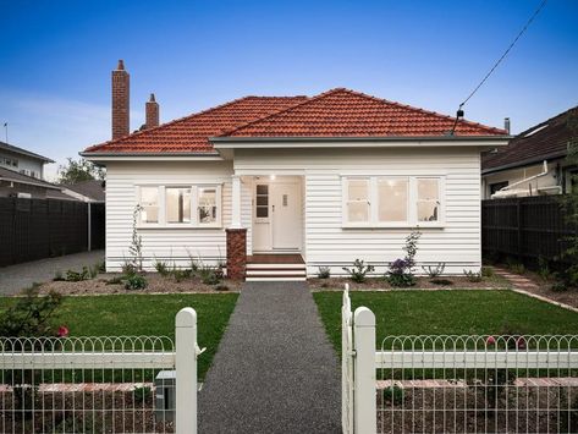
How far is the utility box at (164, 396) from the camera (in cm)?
335.7
